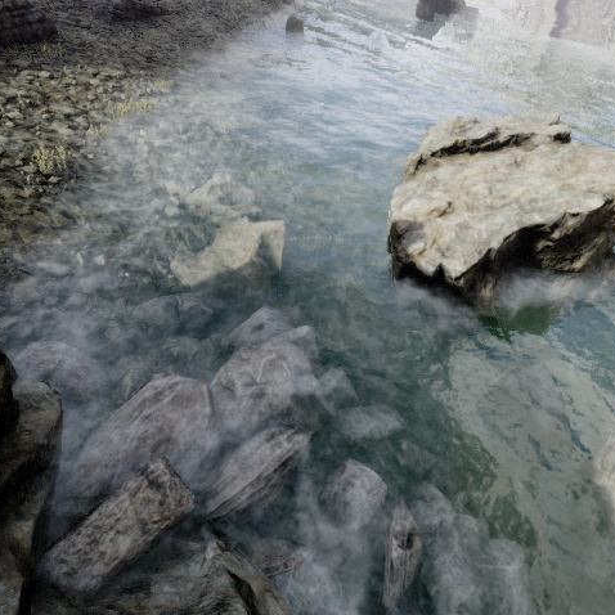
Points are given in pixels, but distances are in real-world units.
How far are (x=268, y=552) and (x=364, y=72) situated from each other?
14337 mm

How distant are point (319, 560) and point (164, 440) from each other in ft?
4.87

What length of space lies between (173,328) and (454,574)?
141 inches

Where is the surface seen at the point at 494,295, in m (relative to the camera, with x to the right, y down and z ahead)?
(2.12, -0.15, 4.48)

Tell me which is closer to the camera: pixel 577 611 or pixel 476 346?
pixel 577 611

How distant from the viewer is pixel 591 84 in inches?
787

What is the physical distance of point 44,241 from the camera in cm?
464

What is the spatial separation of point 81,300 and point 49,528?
7.01 ft

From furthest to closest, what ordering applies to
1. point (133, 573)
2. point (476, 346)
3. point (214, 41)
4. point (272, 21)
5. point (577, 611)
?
point (272, 21) → point (214, 41) → point (476, 346) → point (577, 611) → point (133, 573)

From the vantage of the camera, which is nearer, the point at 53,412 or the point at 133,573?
the point at 133,573

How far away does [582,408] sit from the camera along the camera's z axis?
5062mm

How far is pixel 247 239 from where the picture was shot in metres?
5.49

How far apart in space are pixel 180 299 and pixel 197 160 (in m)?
3.11

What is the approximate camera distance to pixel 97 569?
2.77 m

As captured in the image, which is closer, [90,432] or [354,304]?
[90,432]

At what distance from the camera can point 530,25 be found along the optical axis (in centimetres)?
3386

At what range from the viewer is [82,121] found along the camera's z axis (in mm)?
6319

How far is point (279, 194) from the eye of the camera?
6950mm

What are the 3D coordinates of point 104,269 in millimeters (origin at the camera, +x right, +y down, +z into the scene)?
(-2262, -463, 4860)

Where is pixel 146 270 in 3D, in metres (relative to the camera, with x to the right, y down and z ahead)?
(-1.93, -0.48, 5.16)

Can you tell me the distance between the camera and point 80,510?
3130mm

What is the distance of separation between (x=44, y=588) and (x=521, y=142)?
6916 mm

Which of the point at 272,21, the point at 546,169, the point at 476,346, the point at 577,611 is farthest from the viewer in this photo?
the point at 272,21
